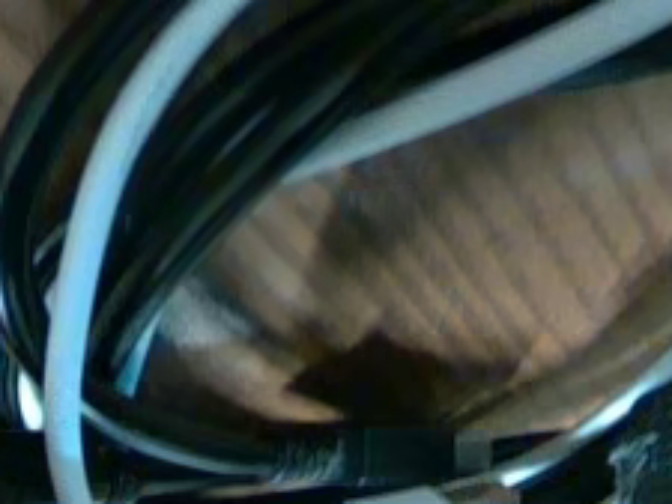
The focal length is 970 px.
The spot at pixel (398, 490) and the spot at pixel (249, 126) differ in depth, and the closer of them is the spot at pixel (249, 126).
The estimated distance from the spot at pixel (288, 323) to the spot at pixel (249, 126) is 1.7 inches.
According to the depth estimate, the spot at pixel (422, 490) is 5.1 inches from the camera.
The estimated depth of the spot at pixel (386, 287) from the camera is 4.8 inches.
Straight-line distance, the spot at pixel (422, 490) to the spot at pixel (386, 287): 1.1 inches.
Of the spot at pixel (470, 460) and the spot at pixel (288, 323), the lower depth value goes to the spot at pixel (288, 323).
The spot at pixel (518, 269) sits 5.1 inches from the camera.
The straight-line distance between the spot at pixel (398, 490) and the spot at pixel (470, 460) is 0.6 inches.
